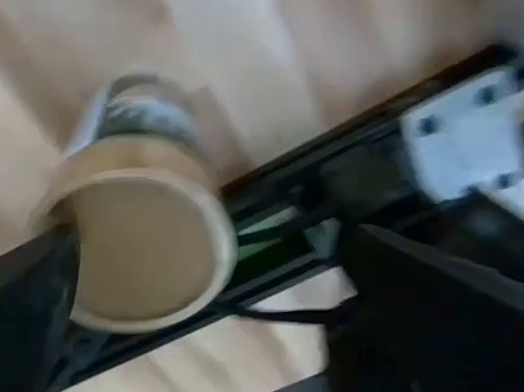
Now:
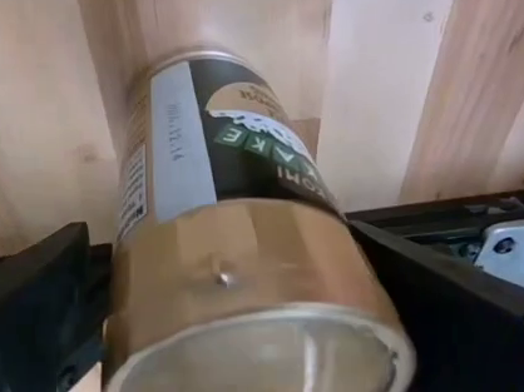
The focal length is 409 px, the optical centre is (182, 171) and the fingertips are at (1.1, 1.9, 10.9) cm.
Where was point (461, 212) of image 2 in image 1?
[382, 112]
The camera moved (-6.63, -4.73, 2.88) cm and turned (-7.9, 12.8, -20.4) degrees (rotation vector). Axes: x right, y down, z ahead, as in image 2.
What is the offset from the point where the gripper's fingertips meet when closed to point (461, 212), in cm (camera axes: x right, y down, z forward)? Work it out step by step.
Match in image 1: (382, 112)
Lens distortion: small
Without the rotation = (382, 112) rotated by (7.9, -12.8, 20.4) degrees = (299, 115)
Parallax in x = 299 - 461 = -162 px
Pixels from centre = 299 - 182 = 117 px
Depth = (focal length * move right - pixels from centre * move ahead) / parallax = (409 * (-6.63) - 117 * 2.88) / (-162) = (-2711.67 - 336.96) / (-162) = -3048.63 / (-162) = 18.8 cm
Right of the camera: about 13.0 cm
Down from the camera: about 1.9 cm
Offset = (right, down, depth) - fingertips = (13.0, 1.9, 18.8) - (1.1, 1.9, 10.9) = (11.9, 0.0, 7.9) cm
Between the fingers? no
